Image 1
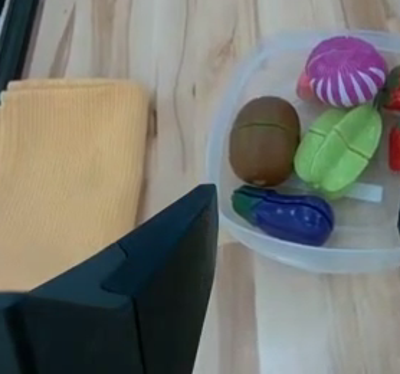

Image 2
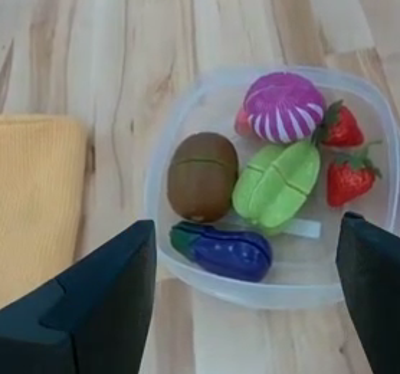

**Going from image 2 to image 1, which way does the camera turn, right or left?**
Left.

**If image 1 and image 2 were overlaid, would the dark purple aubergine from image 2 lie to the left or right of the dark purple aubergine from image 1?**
Left.

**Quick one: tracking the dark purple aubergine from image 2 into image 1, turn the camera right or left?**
Right.

